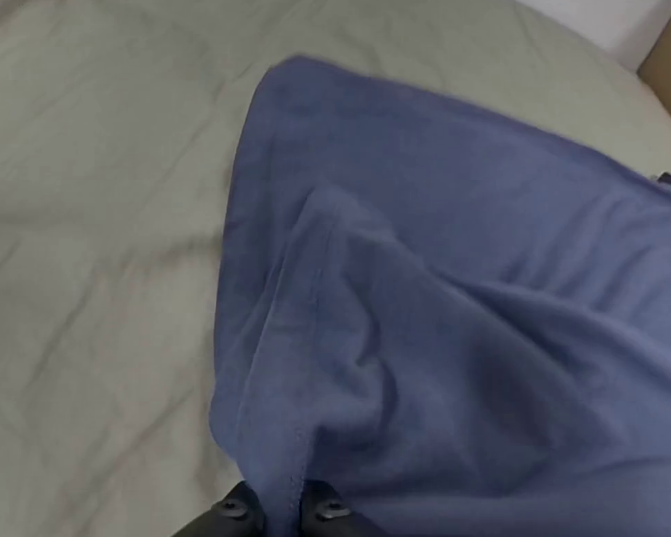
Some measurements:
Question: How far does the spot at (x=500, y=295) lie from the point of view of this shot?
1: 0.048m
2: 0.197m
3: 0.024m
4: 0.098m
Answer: 2: 0.197m

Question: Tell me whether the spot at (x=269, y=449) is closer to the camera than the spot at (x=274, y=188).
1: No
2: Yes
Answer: 2: Yes

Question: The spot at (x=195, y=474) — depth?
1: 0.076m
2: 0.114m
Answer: 2: 0.114m

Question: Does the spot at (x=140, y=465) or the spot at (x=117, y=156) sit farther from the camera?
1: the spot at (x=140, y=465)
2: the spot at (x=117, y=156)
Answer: 2: the spot at (x=117, y=156)

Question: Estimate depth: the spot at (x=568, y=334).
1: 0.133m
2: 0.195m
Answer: 2: 0.195m

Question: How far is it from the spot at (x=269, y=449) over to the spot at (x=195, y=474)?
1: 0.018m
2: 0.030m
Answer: 2: 0.030m

